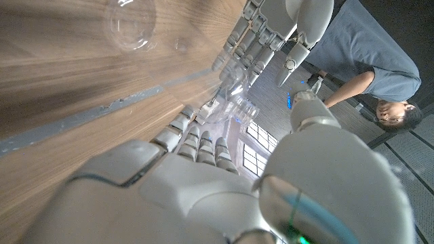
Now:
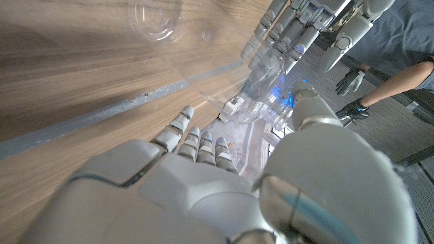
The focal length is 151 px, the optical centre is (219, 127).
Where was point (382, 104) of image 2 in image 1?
[337, 106]
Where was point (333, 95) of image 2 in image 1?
hidden
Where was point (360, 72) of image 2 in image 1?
[319, 78]
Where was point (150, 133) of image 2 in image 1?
[125, 137]
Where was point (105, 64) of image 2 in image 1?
[81, 72]
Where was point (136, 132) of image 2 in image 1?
[111, 137]
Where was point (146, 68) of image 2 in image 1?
[121, 74]
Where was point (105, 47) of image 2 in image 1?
[81, 57]
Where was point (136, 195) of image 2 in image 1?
on the gripper
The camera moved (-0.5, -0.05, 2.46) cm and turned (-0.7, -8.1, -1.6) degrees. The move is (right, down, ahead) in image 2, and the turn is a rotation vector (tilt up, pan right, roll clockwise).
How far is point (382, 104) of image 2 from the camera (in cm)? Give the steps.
Match in image 1: (337, 106)
Lens distortion: small
Without the rotation = (337, 106) rotated by (0.7, 8.1, 1.6) degrees = (377, 105)
Shift in x = 377 - 382 = -5 px, too small to triangulate
Depth ≈ 151.1 cm
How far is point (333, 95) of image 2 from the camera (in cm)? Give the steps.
Match in image 1: hidden, so can't triangulate
Depth ≈ 165.2 cm
